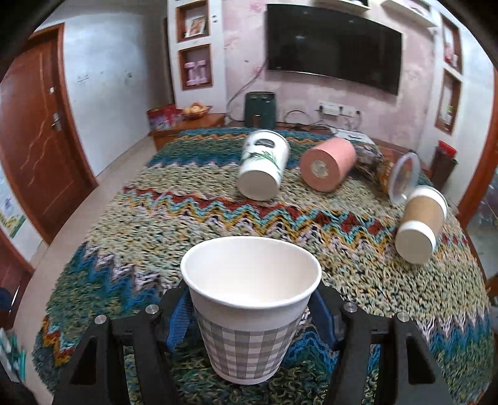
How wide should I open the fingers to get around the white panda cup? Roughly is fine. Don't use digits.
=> Five centimetres
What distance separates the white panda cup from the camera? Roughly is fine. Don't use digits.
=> Twenty-one centimetres
